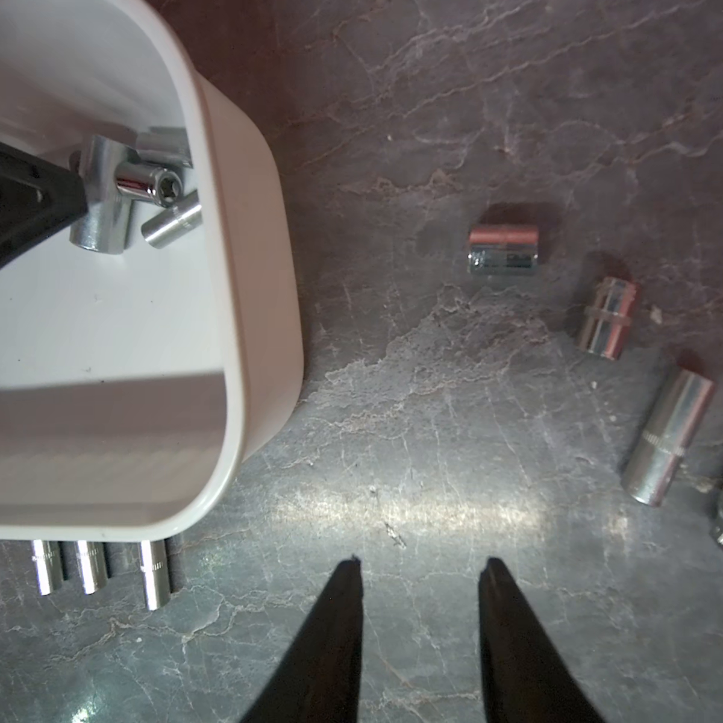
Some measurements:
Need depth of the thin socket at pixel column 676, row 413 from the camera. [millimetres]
Roughly 143 mm from the viewpoint.
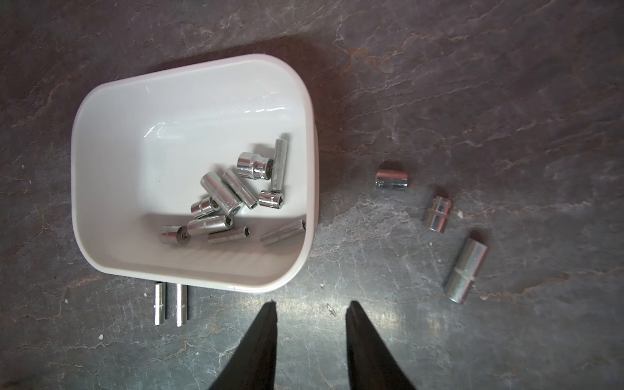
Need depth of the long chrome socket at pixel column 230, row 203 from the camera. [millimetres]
Roughly 216 mm from the viewpoint.
